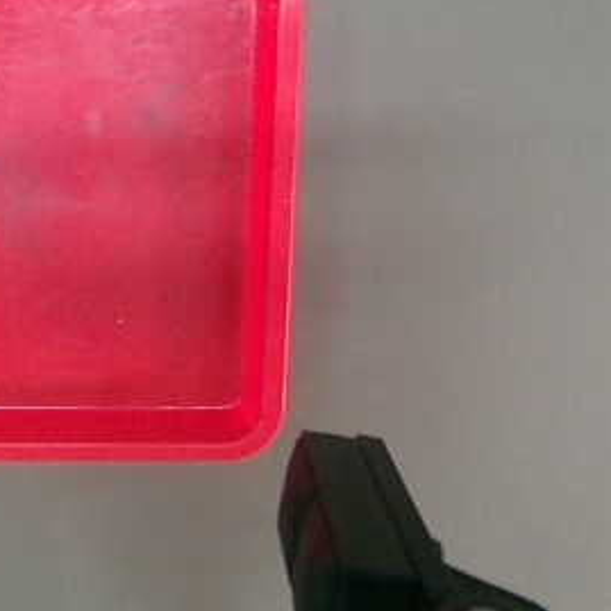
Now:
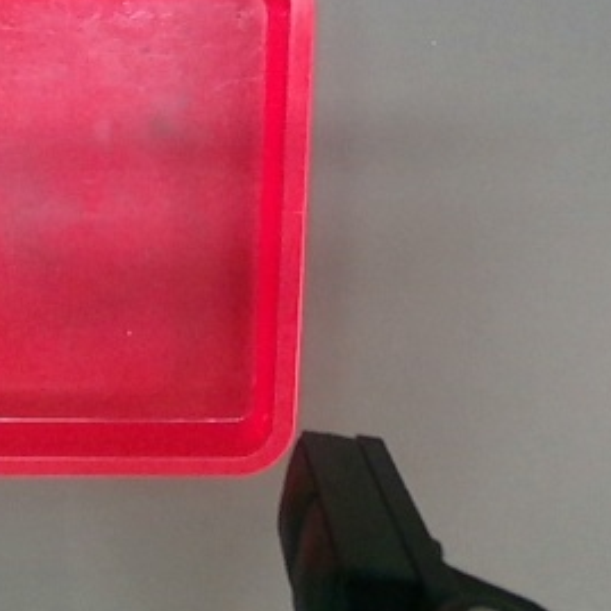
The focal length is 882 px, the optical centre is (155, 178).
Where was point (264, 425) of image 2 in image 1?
[254, 412]
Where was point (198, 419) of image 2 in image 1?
[189, 407]
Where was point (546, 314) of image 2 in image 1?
[532, 303]
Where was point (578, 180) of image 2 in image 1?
[562, 170]
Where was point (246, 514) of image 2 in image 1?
[236, 501]
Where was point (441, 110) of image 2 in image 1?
[428, 101]
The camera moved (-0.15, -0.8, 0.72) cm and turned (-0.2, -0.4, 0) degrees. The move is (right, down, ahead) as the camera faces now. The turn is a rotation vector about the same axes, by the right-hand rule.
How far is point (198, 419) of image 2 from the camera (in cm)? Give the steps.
Same point in image 1: (189, 407)
Lens distortion: small
With the camera's turn undone = (189, 407) rotated by (0.2, 0.4, 0) degrees = (195, 404)
Disparity in y = 404 - 419 = -15 px
Pixels from centre = 404 - 178 = 226 px
Depth = (focal length * move down - pixels from centre * move ahead) / disparity = (882 * (-0.8) - 226 * 0.72) / (-15) = (-705.6 - 162.72) / (-15) = -868.32 / (-15) = 57.9 cm
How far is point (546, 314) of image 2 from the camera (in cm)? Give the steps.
Same point in image 1: (532, 303)
Lens distortion: small
With the camera's turn undone = (532, 303) rotated by (0.2, 0.4, 0) degrees = (539, 300)
Disparity in y = 300 - 314 = -14 px
Pixels from centre = 300 - 178 = 122 px
Depth = (focal length * move down - pixels from centre * move ahead) / disparity = (882 * (-0.8) - 122 * 0.72) / (-14) = (-705.6 - 87.84) / (-14) = -793.44 / (-14) = 56.7 cm
